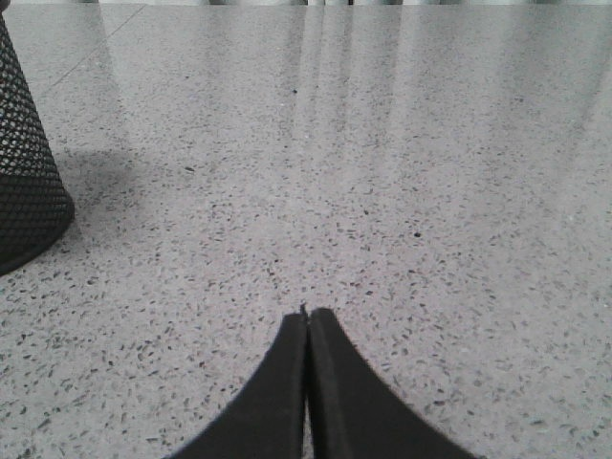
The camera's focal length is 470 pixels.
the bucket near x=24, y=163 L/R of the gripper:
left
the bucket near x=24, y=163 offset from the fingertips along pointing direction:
8.8 cm
